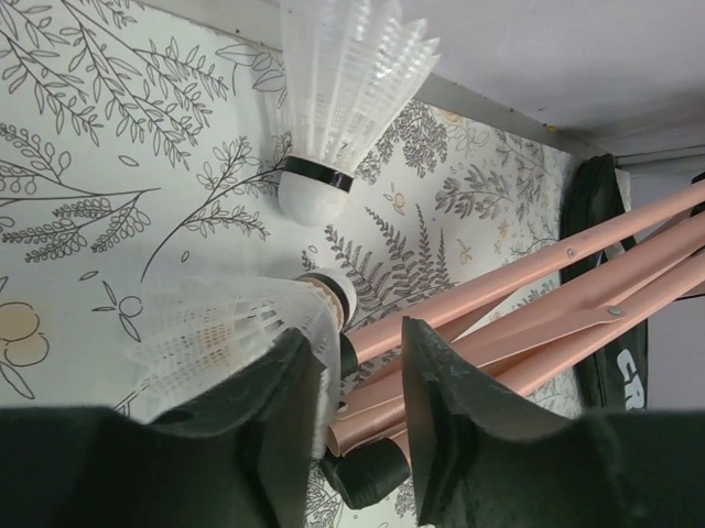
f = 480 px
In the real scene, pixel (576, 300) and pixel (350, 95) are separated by 15.0 cm, point to point.
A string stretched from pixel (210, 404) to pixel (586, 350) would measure 19.3 cm.
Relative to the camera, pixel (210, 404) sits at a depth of 8.1 cm.
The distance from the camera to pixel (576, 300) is 22.9 cm.
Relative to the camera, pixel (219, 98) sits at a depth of 16.9 cm.
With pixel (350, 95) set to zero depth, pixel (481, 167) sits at 15.5 cm.
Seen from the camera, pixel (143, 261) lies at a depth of 14.8 cm.
